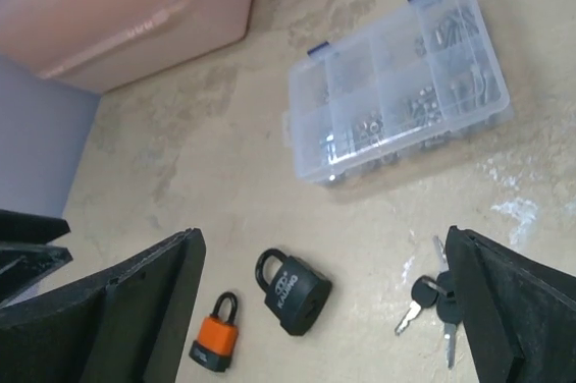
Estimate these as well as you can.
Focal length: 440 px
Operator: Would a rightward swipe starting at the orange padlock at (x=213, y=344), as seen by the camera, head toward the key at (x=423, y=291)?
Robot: Yes.
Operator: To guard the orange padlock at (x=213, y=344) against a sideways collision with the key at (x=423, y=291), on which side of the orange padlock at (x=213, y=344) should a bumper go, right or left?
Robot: Right.
